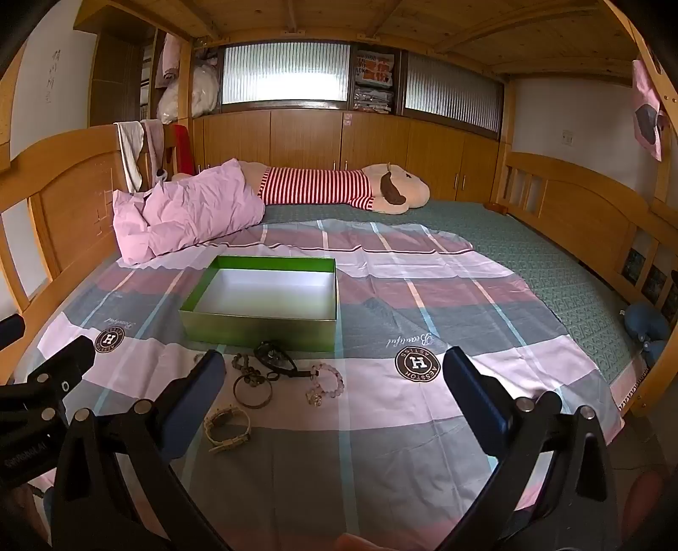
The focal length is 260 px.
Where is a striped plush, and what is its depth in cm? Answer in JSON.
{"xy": [283, 186], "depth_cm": 114.3}
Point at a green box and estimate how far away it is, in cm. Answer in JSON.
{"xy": [245, 301], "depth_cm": 54.0}
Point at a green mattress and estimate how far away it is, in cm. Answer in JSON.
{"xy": [528, 255], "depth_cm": 86.3}
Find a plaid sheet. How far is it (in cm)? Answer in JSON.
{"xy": [387, 463], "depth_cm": 26.4}
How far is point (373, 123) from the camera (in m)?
1.242
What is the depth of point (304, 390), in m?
0.364
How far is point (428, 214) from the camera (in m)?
1.175
